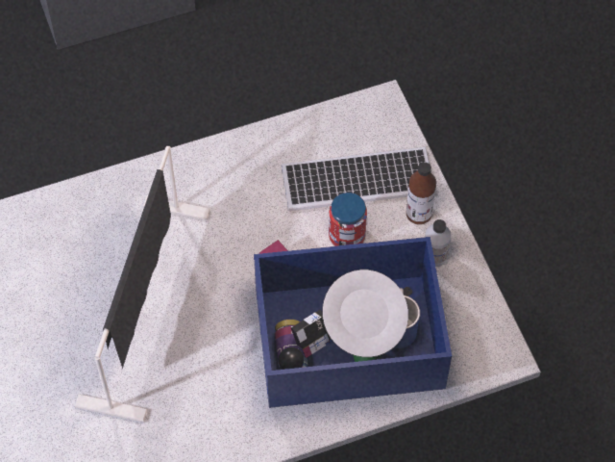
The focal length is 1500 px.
The box located at (311, 334) lies at roughly 3.31 metres from the camera.
The plate located at (365, 313) lies at roughly 3.34 metres from the camera.
Measured from the camera, the bottle located at (421, 194) is 3.48 metres away.
